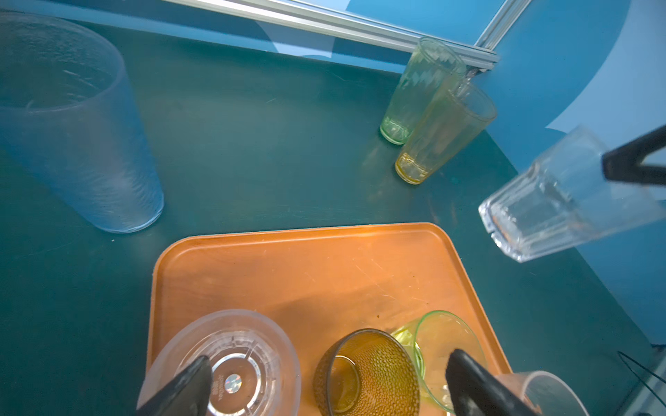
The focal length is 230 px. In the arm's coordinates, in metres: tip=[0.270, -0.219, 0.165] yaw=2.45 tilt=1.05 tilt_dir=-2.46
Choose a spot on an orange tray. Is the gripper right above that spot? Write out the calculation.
Orange tray: at (336, 280)
Where the gripper would land: (272, 375)
Offset right in the image ~ 0.064 m
Offset up in the image ~ 0.089 m
Image right, in the arm's axes = (cos(yaw), sin(yaw)) = (cos(2.45), sin(2.45)) = (-0.770, 0.638)
Image up, in the arm's axes = (-sin(yaw), cos(yaw)) = (-0.638, -0.770)
Move = offset right * image right + offset up * image up = 0.064 * (-0.770, 0.638) + 0.089 * (-0.638, -0.770) = (-0.106, -0.028) m
Goal = tip + move = (0.270, -0.219) + (-0.106, -0.028) = (0.164, -0.247) m
Distance to move = sqrt((-0.106)**2 + (-0.028)**2) = 0.110 m
Lined up (within 0.02 m)? 0.110 >= 0.02, so no
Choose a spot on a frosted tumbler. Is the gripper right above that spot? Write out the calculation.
Frosted tumbler: at (70, 123)
Where the gripper would land: (272, 375)
Offset right in the image ~ -0.140 m
Offset up in the image ~ 0.108 m
Image right, in the arm's axes = (cos(yaw), sin(yaw)) = (cos(2.45), sin(2.45)) = (-0.770, 0.638)
Image up, in the arm's axes = (-sin(yaw), cos(yaw)) = (-0.638, -0.770)
Move = offset right * image right + offset up * image up = -0.140 * (-0.770, 0.638) + 0.108 * (-0.638, -0.770) = (0.039, -0.172) m
Goal = tip + move = (0.270, -0.219) + (0.039, -0.172) = (0.309, -0.391) m
Distance to move = sqrt(0.039**2 + (-0.172)**2) = 0.176 m
Lined up (within 0.02 m)? 0.176 >= 0.02, so no
